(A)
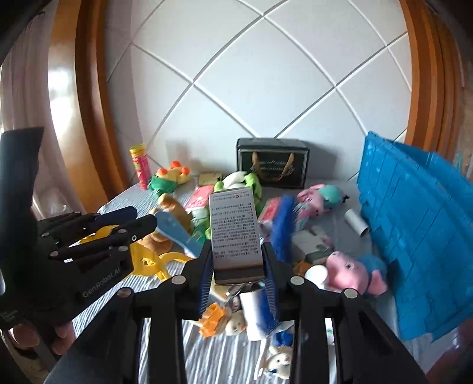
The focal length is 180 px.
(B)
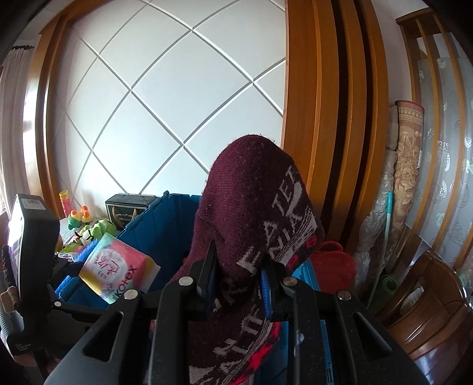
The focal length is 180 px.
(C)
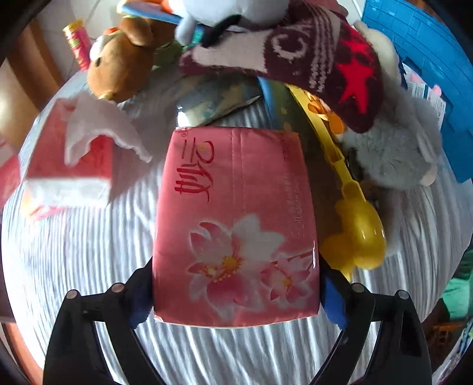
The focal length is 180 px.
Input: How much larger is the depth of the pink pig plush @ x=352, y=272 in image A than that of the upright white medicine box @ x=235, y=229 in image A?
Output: The pink pig plush @ x=352, y=272 in image A sits 17.3 centimeters further back.
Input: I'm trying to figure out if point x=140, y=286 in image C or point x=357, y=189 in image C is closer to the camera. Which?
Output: Closer: point x=140, y=286 in image C
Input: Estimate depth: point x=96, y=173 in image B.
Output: I'd say 83.2 centimeters.
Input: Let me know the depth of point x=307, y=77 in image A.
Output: Maybe 56.6 centimeters.
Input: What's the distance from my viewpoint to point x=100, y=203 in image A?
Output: 83.5 centimeters.
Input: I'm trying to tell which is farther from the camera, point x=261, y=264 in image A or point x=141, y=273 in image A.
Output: Point x=141, y=273 in image A is farther.
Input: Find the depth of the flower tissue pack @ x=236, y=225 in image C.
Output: Approximately 8.7 centimeters.
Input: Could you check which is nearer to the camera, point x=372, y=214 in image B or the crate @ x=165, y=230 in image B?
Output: The crate @ x=165, y=230 in image B, it seems.
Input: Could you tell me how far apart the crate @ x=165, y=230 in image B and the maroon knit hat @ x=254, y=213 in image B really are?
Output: My estimate is 51.1 centimeters.
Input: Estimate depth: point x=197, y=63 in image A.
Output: Looks like 57.0 centimeters.
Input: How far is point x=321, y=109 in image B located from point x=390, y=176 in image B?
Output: Around 51.2 centimeters.
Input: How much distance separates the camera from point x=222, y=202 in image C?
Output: That's 9.0 centimeters.
